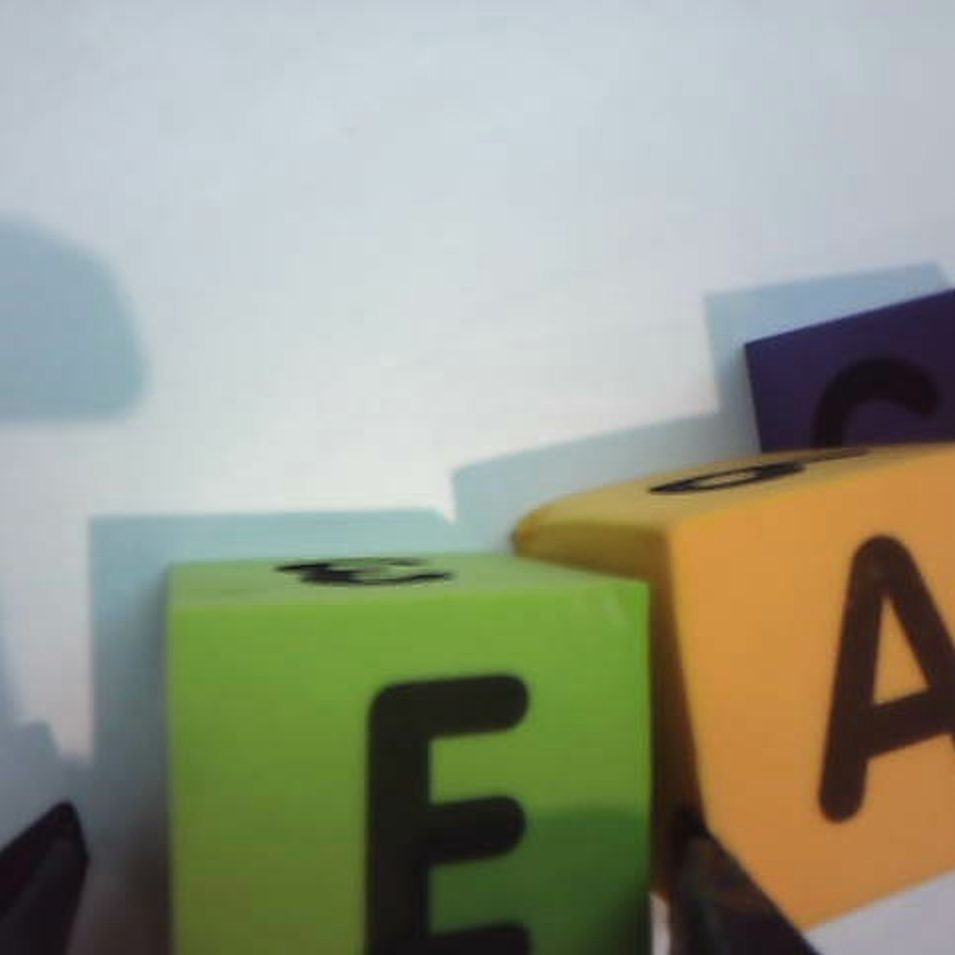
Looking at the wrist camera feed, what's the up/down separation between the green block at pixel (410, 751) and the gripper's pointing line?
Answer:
up: 0.013 m
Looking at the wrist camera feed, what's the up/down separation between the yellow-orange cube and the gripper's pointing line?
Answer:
up: 0.007 m
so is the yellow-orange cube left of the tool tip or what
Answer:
no
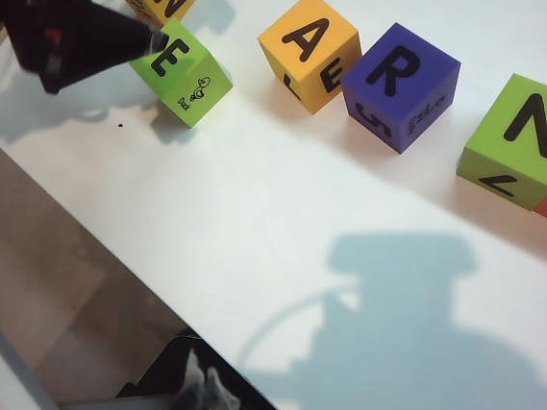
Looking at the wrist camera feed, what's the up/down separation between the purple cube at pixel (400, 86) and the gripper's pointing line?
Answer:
up: 0.009 m
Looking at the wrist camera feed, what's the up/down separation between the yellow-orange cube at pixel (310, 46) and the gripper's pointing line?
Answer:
up: 0.025 m
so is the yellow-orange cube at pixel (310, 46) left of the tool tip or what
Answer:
no
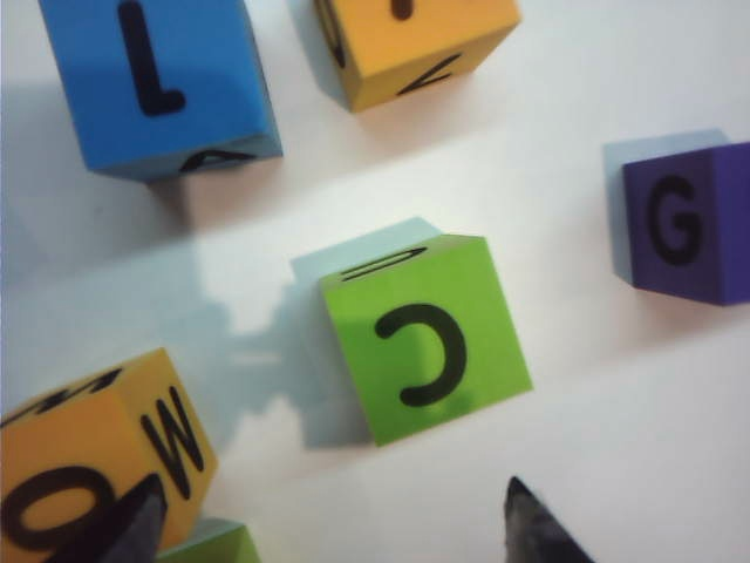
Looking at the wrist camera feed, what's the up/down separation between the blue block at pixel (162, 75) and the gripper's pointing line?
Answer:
up: 0.058 m
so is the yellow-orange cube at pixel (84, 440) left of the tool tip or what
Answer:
yes
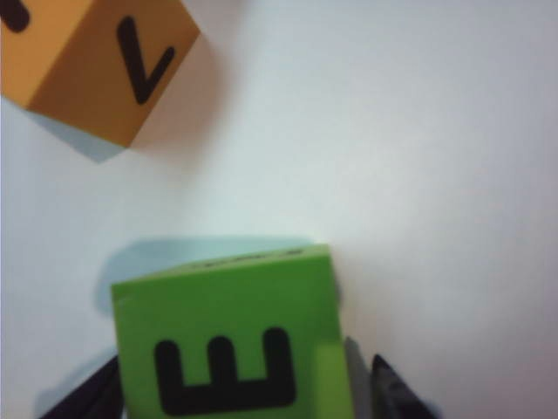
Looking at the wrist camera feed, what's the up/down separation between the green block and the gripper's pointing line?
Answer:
up: 0.013 m
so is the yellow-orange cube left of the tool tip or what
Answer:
yes
